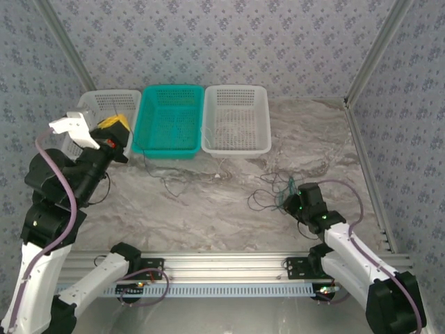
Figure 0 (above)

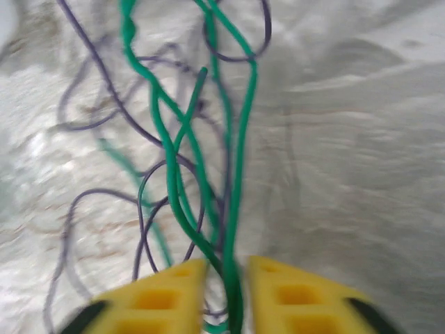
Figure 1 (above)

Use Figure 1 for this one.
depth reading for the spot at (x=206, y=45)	4.9 inches
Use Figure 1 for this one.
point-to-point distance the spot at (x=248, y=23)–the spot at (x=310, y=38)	1.1 inches
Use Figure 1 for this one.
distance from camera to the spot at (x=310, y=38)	4.0 inches
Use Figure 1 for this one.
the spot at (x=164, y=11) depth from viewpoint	5.4 inches
